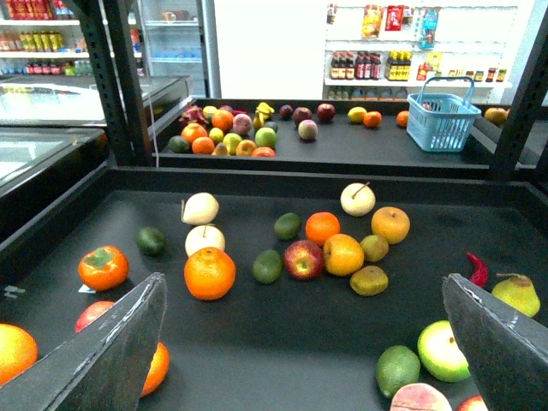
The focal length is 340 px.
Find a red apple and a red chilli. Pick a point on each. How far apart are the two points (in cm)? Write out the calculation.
Red apple: at (303, 256), depth ≈ 68.7 cm
Red chilli: at (480, 276), depth ≈ 69.9 cm
Difference across the image ≈ 37.0 cm
Depth difference = 69.9 - 68.7 = 1.2 cm
Total distance = sqrt(difference across the image^2 + depth difference^2) = sqrt(37.0^2 + 1.2^2) = 37.0 cm
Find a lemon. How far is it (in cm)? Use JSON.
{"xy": [216, 134], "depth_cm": 153.4}
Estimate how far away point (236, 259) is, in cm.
78.7
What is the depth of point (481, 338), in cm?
8.6
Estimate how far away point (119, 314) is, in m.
0.079
